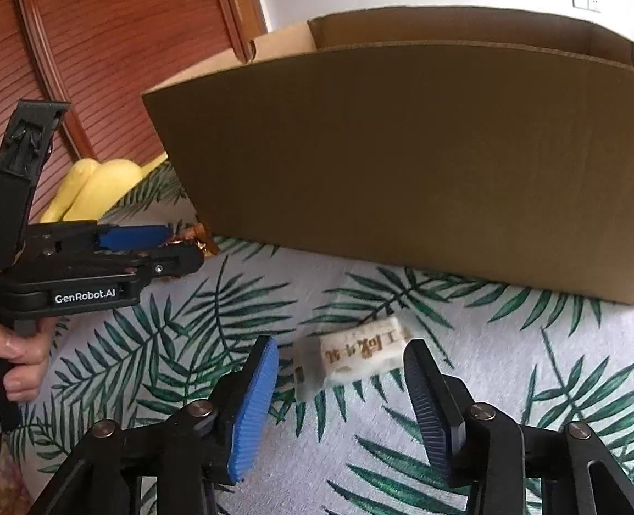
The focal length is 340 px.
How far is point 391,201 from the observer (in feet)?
0.511

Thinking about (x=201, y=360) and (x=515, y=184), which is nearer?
(x=515, y=184)

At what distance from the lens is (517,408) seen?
11.5 cm

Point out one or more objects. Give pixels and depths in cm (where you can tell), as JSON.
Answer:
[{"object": "box", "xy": [432, 157], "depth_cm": 12.8}, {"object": "wooden slatted door", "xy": [73, 31]}]

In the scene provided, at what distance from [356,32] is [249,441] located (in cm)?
36.3

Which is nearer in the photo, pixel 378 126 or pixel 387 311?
pixel 378 126

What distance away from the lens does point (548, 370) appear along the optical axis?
0.399ft

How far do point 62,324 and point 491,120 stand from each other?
327mm

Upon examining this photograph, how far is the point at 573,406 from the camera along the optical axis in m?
0.106

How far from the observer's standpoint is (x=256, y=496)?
4.56 inches

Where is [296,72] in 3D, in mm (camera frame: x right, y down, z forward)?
(-9, -76, 124)

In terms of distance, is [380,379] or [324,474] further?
[380,379]

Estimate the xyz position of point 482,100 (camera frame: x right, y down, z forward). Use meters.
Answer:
(0.057, -0.056, 0.100)

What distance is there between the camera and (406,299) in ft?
0.568

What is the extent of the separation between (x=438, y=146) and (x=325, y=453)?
135mm

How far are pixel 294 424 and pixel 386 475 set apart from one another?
4.7cm

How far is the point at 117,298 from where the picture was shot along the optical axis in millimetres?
151

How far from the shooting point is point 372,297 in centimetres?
17.9
